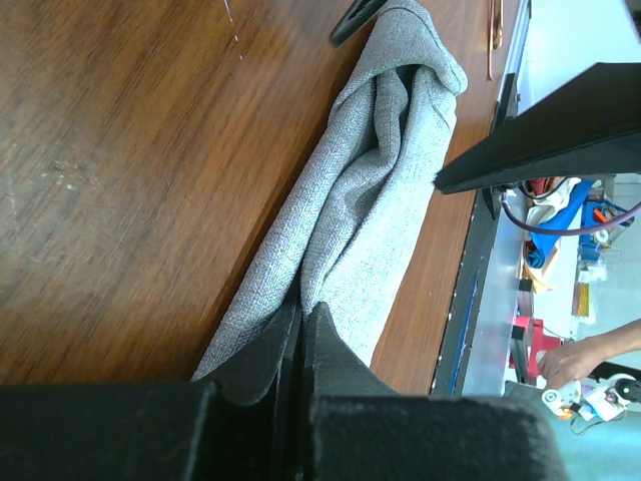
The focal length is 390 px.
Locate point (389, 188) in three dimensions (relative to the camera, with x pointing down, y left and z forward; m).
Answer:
(-0.022, -0.025, 0.155)

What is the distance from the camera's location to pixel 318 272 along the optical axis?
13.6 cm

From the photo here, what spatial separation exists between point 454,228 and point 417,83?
21.1cm

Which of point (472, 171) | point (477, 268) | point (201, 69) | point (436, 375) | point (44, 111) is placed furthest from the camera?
point (477, 268)

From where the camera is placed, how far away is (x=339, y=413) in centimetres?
3.2

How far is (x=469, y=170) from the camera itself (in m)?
0.144

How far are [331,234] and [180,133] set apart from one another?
0.061 m

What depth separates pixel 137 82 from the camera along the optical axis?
9.3cm

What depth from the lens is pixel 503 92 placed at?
507 millimetres

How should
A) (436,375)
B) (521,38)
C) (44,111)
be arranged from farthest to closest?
(521,38), (436,375), (44,111)

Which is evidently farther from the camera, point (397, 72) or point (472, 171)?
point (397, 72)

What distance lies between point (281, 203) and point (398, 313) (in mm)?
145

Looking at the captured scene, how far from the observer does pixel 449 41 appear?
0.296m

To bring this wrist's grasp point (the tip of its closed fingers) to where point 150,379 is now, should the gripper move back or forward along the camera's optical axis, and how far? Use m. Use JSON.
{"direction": "back", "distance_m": 0.044}

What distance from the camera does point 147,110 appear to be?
96mm

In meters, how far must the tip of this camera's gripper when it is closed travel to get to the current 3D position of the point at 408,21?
0.136

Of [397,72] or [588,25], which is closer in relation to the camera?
[397,72]

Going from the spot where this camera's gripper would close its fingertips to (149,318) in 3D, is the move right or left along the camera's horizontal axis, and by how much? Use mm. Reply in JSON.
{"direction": "left", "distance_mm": 39}

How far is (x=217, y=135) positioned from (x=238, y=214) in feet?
0.084

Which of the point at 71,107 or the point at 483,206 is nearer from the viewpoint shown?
the point at 71,107

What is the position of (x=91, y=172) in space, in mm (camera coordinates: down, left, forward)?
(-16, 53, 86)

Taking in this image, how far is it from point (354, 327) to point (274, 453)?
103mm

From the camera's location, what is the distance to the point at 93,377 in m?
0.091

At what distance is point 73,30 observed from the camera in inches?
3.16

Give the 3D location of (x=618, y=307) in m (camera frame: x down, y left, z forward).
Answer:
(0.408, -1.877, 2.484)

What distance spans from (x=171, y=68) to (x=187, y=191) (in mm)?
32

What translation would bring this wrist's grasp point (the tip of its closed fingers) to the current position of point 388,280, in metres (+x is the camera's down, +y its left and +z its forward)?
(-0.008, -0.036, 0.029)
